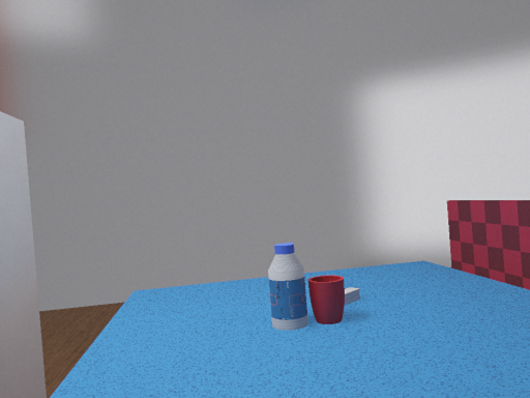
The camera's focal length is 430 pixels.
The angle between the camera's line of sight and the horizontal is 1 degree.
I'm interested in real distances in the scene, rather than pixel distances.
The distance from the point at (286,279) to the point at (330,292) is 69 millimetres.
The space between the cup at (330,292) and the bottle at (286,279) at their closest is 5 millimetres.
